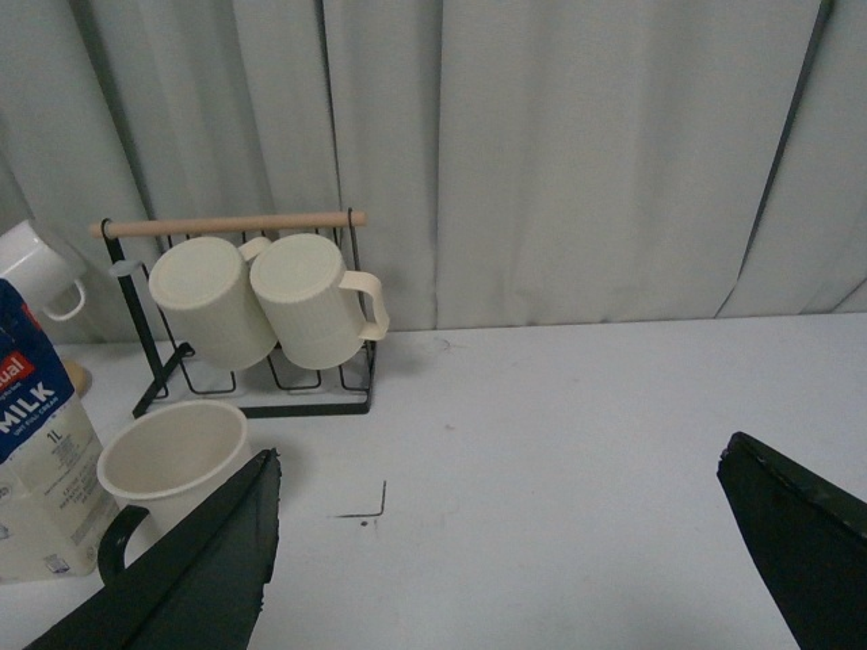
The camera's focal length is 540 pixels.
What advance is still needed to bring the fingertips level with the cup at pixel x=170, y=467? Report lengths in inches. That'd be 9 in.
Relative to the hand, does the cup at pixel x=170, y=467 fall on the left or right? Left, as far as I can tell.
